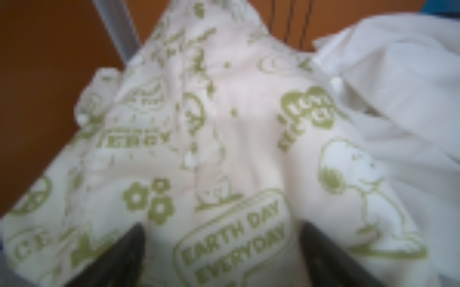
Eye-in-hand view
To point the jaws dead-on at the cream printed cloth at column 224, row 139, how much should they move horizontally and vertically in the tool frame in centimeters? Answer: Right by 0.0 centimetres / up by 4.0 centimetres.
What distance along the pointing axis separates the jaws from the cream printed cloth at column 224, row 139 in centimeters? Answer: About 3.6 centimetres.
